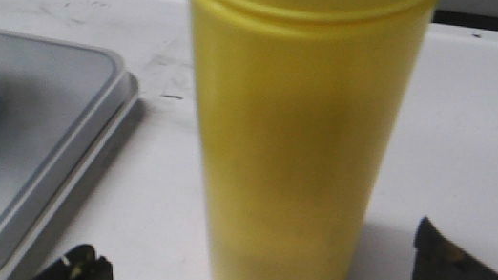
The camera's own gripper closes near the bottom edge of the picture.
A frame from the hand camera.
**how far is the bottle at x=302, y=119 in front of gripper along the direction its pointing
In centimetres, please. Format: JSON**
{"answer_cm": 1.5}

**in gripper frame, up/down to the bottle at x=302, y=119 in centimetres? Format: JSON Count up as positive.**
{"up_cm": 3.5}

**To get my fingers lined up with the bottle at x=302, y=119, which way and how far do I move sideways in centimetres? Format: JSON Use signs: + is right.**
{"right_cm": 1.0}

